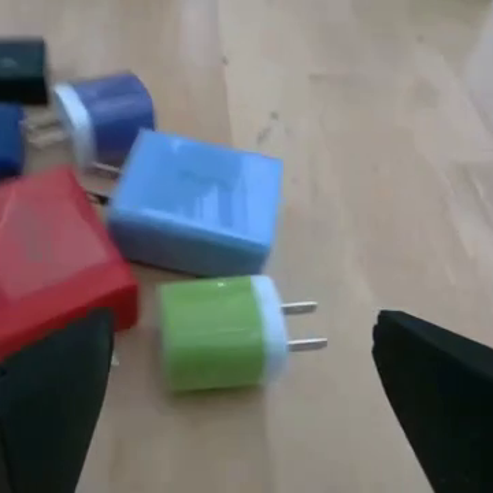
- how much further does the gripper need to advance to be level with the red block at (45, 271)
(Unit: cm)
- 2.1 cm
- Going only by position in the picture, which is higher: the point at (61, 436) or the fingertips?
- The fingertips
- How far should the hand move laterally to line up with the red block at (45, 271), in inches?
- 2.1 in to the left
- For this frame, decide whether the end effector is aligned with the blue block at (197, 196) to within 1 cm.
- No
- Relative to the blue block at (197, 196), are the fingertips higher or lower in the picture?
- Lower
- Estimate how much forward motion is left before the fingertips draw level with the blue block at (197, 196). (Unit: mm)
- 50 mm
